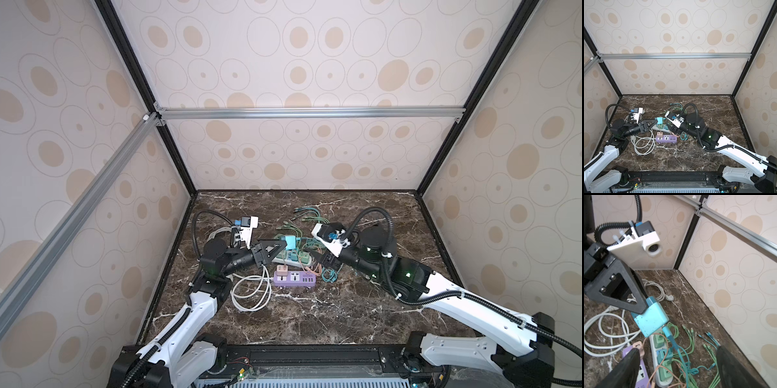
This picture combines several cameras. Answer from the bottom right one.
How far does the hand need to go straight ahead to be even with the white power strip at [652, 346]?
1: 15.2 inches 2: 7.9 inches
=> 2
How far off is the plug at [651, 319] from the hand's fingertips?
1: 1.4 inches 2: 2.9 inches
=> 2
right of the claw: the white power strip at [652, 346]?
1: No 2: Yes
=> 1
